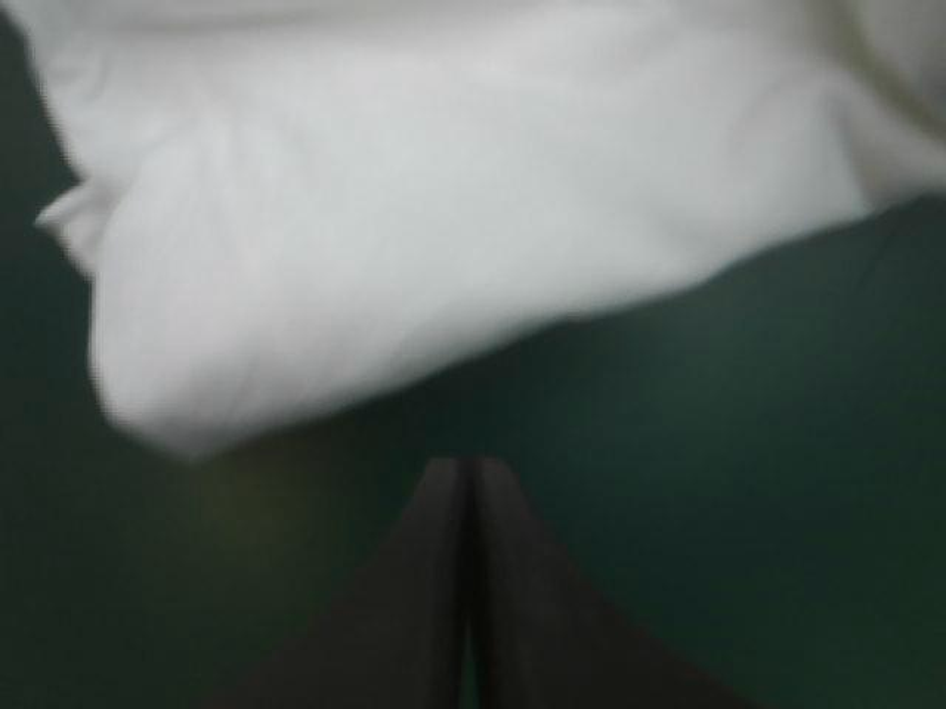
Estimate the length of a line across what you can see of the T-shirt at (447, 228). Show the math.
Physical size ≈ 23.3 cm
Edges: (49, 228), (821, 228)
Size in the image = 821 − 49 = 772 px
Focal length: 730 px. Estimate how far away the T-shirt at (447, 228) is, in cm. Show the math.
Depth = focal length × physical size ÷ size in the image = 730 × 23.3 ÷ 772 = 22.0 cm
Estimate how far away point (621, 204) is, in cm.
21.8
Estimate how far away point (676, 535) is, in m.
0.231
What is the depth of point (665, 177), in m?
0.217
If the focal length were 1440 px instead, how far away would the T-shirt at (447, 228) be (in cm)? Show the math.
Depth = focal length × physical size ÷ size in the image = 1440 × 23.3 ÷ 772 = 43.5 cm
